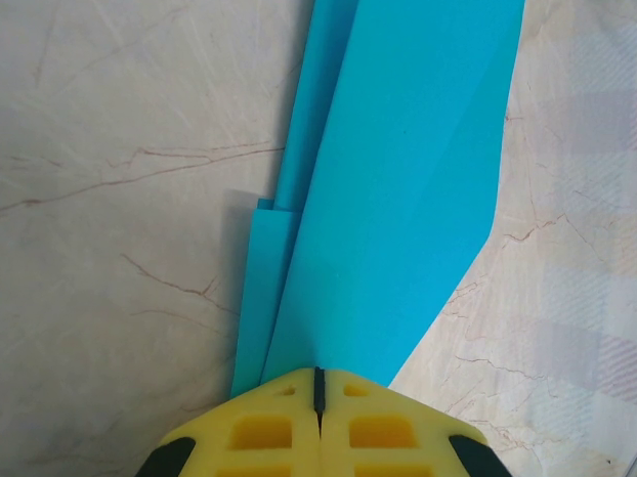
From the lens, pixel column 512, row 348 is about 17.6 cm away.
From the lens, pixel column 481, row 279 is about 15.0 cm away.
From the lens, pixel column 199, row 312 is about 7.5 cm away.
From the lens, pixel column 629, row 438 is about 40.2 cm away.
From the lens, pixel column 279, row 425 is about 7.0 cm away.
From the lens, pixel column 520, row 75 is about 15.4 cm away.
